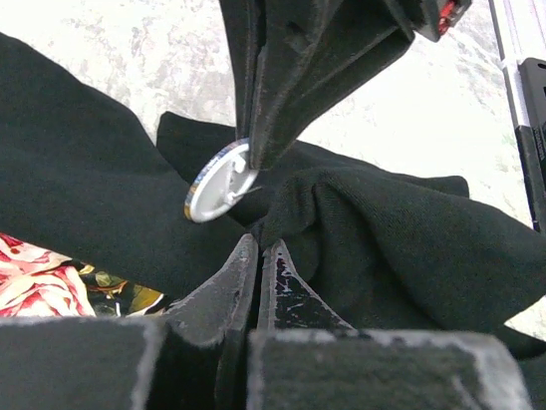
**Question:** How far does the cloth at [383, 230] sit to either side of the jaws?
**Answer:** 53 millimetres right

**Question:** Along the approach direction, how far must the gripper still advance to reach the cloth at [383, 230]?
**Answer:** 37 millimetres

